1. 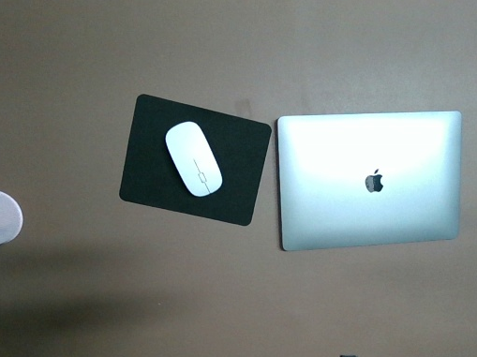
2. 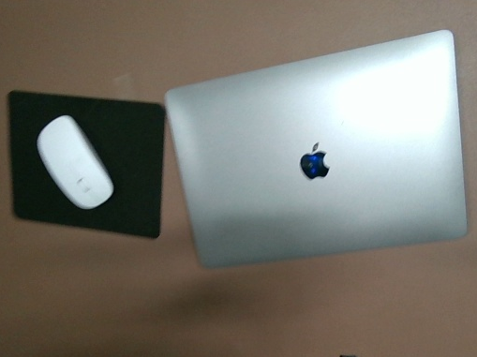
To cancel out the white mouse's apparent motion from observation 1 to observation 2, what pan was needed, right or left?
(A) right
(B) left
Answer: B
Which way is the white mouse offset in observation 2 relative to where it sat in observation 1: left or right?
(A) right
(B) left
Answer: B
